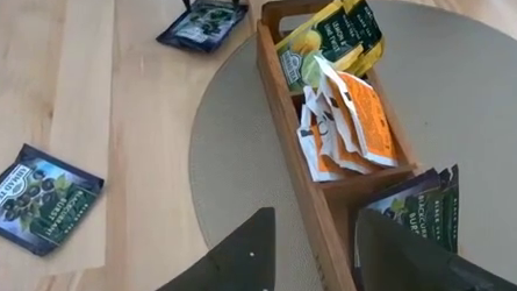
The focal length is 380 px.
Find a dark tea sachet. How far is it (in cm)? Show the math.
Position in the image: (35, 203)
Edges: (10, 240), (54, 157)
Span in pixels = √((54 - 10)² + (240 - 157)²) = 94 px
Real span ≈ 6.6 cm
Depth = focal length × real span / span in pixels = 380 × 6.6 / 94 = 26.7 cm
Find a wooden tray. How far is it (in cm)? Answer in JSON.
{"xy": [327, 199], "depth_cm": 25.1}
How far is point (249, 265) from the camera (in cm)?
6.9
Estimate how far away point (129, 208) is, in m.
0.275
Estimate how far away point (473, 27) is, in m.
0.401
